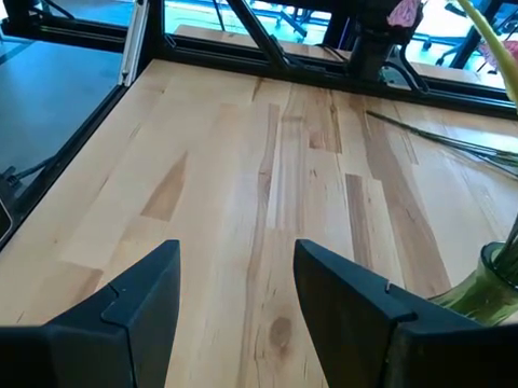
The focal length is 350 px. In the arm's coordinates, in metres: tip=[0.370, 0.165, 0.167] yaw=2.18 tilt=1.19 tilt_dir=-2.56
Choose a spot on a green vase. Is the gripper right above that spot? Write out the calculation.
Green vase: at (516, 281)
Spot straight below the gripper: below the image
Error right in the image ≈ 0.148 m
Error up in the image ≈ 0.034 m
Image right, in the arm's axes = (cos(yaw), sin(yaw)) = (cos(2.18), sin(2.18)) = (-0.572, 0.820)
Image up, in the arm's axes = (-sin(yaw), cos(yaw)) = (-0.820, -0.572)
Move = error right * image right + error up * image up = 0.148 * (-0.572, 0.820) + 0.034 * (-0.820, -0.572) = (-0.113, 0.102) m
Target = tip + move = (0.370, 0.165) + (-0.113, 0.102) = (0.257, 0.267) m
Length of the move = sqrt((-0.113)^2 + 0.102^2) = 0.152 m
Lined up (within 0.02 m)? 0.152 >= 0.02, so no
